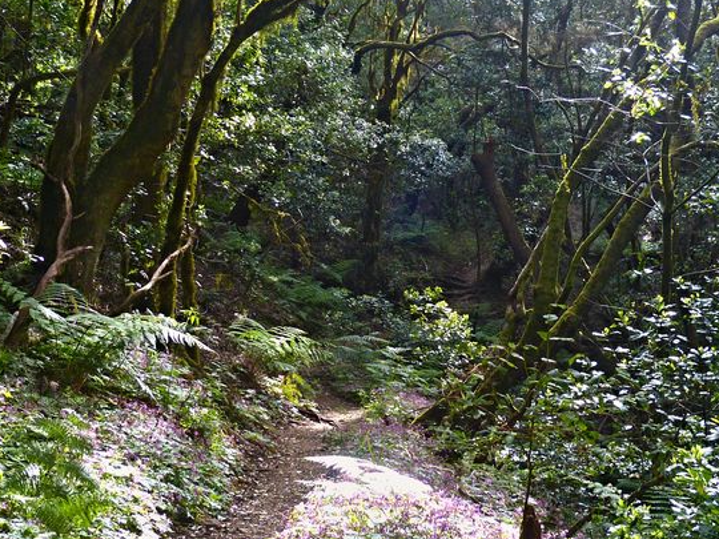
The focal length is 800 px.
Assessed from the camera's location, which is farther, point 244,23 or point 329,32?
point 329,32

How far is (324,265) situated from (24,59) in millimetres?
12033

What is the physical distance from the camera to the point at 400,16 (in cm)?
2269

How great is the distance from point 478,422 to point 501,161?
14871 mm

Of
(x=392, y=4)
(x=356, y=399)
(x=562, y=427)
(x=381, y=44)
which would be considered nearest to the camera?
(x=562, y=427)

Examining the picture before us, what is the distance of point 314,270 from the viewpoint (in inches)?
898

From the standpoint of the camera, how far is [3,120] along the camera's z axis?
11.7m

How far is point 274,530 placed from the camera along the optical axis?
6755mm

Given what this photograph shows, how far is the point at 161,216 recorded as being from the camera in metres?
11.6

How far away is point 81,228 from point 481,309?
15.1 m

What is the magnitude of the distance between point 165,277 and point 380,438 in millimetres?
3545

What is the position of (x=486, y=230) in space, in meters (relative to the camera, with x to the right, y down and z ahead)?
(4.32, -1.31, 26.92)

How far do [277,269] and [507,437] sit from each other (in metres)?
12.8

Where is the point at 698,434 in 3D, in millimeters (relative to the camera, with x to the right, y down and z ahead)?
(2384, 1162, 5557)

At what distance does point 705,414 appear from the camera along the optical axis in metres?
6.88

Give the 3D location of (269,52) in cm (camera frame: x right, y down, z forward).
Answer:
(-188, -454, 1669)

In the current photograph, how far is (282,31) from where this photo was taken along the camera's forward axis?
1734 centimetres

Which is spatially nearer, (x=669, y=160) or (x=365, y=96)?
(x=669, y=160)

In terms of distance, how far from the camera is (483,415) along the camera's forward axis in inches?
409

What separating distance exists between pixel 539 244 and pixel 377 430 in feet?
12.4

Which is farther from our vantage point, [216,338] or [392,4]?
[392,4]

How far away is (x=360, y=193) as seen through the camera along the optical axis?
2332 cm

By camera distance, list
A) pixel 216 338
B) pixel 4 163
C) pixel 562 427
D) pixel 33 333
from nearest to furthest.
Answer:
pixel 562 427 → pixel 33 333 → pixel 4 163 → pixel 216 338
